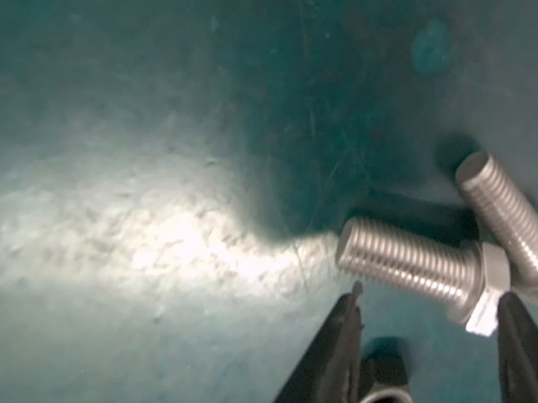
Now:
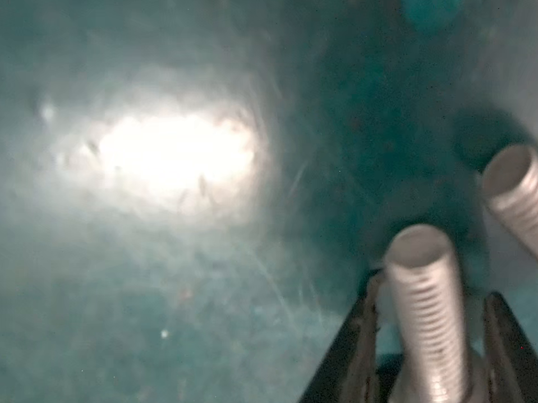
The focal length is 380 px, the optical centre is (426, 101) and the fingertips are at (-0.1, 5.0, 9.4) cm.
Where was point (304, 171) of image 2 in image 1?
[337, 169]
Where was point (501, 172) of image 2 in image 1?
[469, 166]
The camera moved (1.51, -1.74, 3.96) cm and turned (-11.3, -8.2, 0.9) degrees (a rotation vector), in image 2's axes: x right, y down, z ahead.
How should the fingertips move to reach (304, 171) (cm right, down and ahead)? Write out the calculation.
Match in image 1: (337, 169)
Lens distortion: small
With the camera's turn undone = (337, 169) rotated by (11.3, 8.2, -0.9) degrees = (394, 93)
Shift in x = 394 - 304 = 90 px
Pixels from centre = 394 - 426 = -32 px
Depth = (focal length * move right - pixels from centre * move ahead) / shift = (380 * 1.51 - (-32) * 3.96) / 90 = (573.8 - (-126.72)) / 90 = 700.52 / 90 = 7.8 cm
Right of the camera = (x - centre x) * depth / focal length = (304 - 426) * 7.8 / 380 = -2.5 cm
Down from the camera = (y - centre y) * depth / focal length = (171 - 101) * 7.8 / 380 = 1.4 cm
From the fingertips = (right, down, depth) - fingertips = (-2.5, 1.4, 7.8) - (-0.1, 5.0, 9.4) = (-2.4, -3.6, -1.6) cm
Is that point where the fingertips would close? no
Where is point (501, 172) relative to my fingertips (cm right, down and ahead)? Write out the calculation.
Match in image 1: (469, 166)
Lens distortion: small
With the camera's turn undone = (469, 166) rotated by (11.3, 8.2, -0.9) degrees = (525, 90)
Shift in y = 90 - 172 = -82 px
Pixels from centre = 90 - 101 = -11 px
Depth = (focal length * move down - pixels from centre * move ahead) / shift = (380 * (-1.74) - (-11) * 3.96) / (-82) = (-661.2 - (-43.56)) / (-82) = -617.64 / (-82) = 7.5 cm
Right of the camera = (x - centre x) * depth / focal length = (501 - 426) * 7.5 / 380 = 1.5 cm
Down from the camera = (y - centre y) * depth / focal length = (172 - 101) * 7.5 / 380 = 1.4 cm
From the fingertips = (right, down, depth) - fingertips = (1.5, 1.4, 7.5) - (-0.1, 5.0, 9.4) = (1.6, -3.6, -1.9) cm
Is that point where the fingertips would close? no
